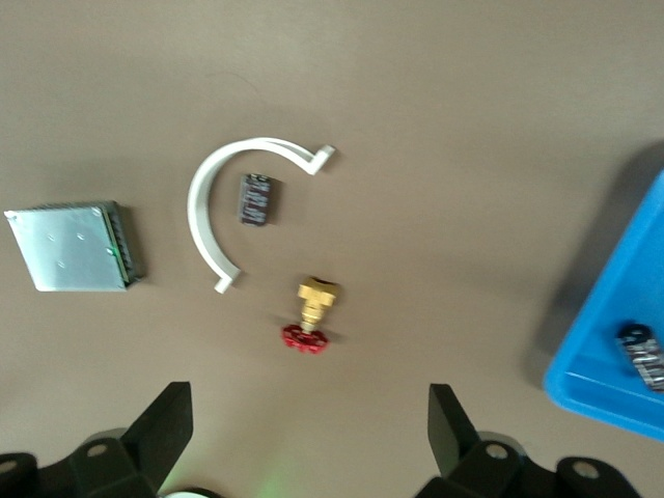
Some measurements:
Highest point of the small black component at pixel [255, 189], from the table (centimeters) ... 3
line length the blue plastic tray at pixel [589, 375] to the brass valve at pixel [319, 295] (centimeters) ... 28
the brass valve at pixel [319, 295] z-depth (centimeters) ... 41
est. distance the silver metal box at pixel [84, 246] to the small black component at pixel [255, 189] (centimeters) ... 22
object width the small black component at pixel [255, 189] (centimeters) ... 3
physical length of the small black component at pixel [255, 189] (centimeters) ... 5
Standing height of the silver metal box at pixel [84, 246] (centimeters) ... 4
